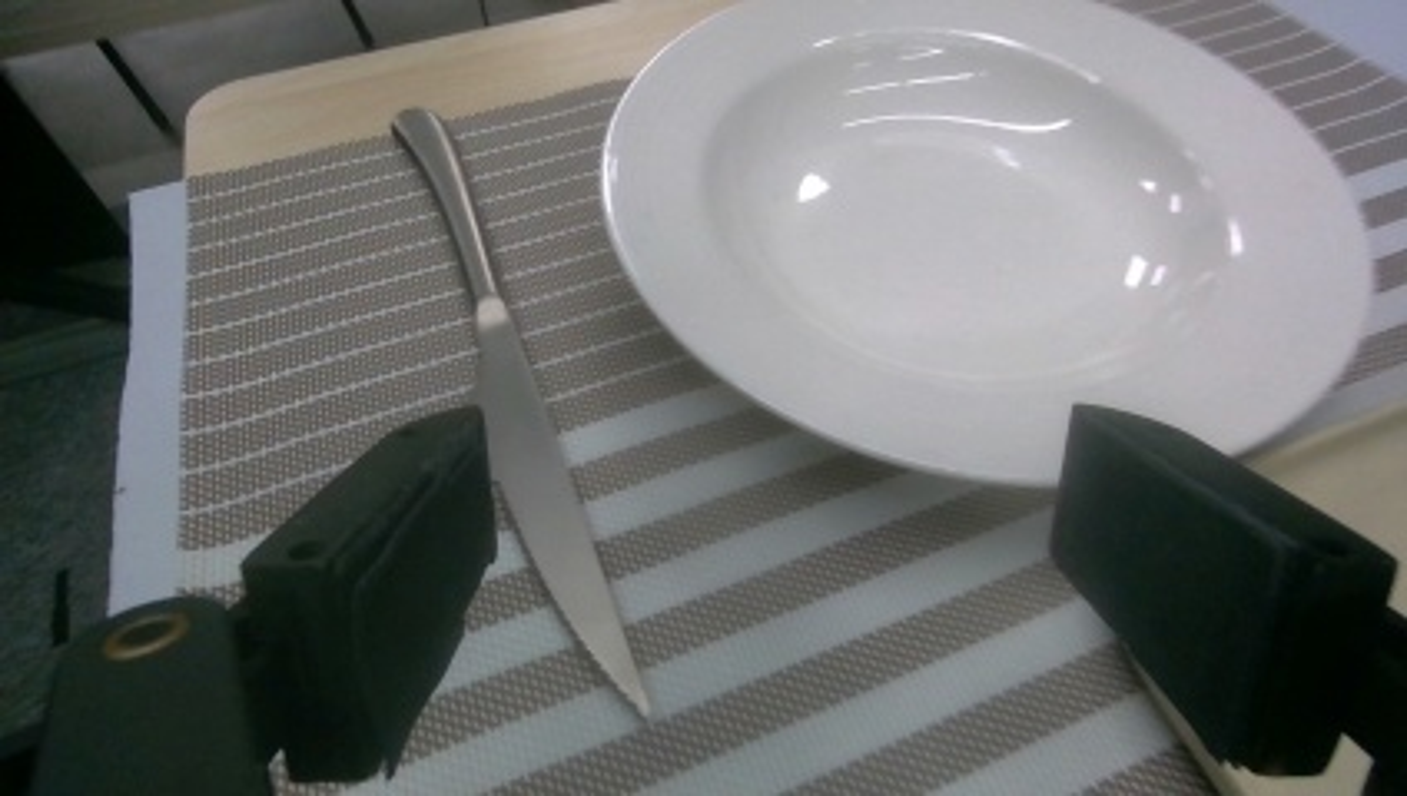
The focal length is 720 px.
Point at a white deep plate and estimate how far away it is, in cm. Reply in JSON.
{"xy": [980, 217], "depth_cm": 23.4}
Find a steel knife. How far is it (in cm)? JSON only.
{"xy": [525, 416], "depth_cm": 19.8}
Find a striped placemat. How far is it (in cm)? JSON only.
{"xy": [798, 615], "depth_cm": 16.5}
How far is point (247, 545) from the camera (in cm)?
18.0
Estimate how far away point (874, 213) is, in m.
0.23
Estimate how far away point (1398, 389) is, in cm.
20.1
